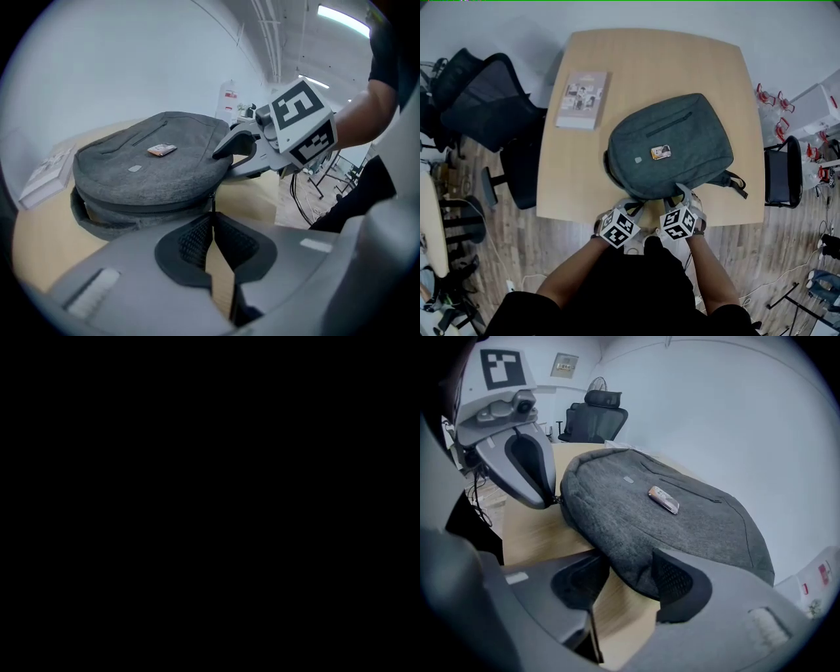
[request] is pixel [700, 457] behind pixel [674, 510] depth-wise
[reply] yep
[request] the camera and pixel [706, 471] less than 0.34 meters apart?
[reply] nope
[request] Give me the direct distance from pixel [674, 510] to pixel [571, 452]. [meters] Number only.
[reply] 0.405
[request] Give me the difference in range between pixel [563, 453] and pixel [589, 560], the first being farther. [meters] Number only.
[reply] 0.244
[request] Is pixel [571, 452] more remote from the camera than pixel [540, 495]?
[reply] yep
